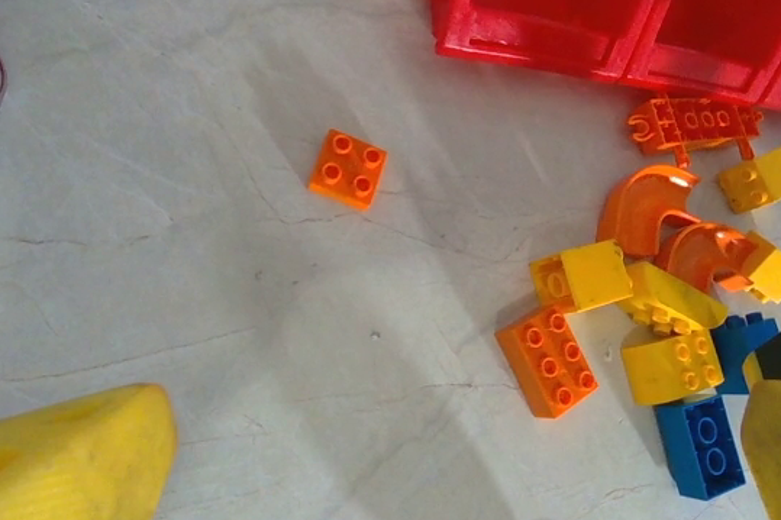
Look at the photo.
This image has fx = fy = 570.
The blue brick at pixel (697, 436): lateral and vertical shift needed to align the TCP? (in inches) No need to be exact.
5 to the right, 7 down

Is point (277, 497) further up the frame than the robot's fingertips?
no

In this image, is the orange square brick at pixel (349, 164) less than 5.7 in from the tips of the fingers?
no

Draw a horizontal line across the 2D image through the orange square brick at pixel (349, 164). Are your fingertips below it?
yes

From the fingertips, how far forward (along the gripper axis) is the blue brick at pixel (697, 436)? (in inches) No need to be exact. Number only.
6

